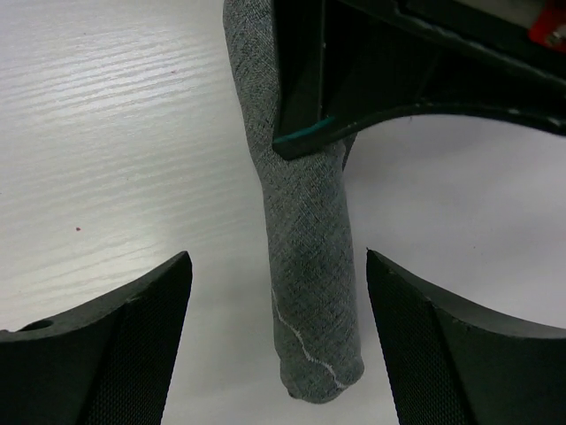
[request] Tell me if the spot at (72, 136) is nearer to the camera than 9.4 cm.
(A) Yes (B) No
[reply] (B) No
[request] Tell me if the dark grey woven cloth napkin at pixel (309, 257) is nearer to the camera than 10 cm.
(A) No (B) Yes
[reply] (A) No
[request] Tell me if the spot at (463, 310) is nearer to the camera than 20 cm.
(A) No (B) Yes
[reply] (B) Yes
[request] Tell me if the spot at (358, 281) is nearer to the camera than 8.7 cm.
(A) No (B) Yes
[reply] (A) No
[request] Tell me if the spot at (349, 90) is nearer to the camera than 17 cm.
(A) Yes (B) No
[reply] (A) Yes
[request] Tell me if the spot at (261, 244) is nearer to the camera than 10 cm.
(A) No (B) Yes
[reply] (A) No
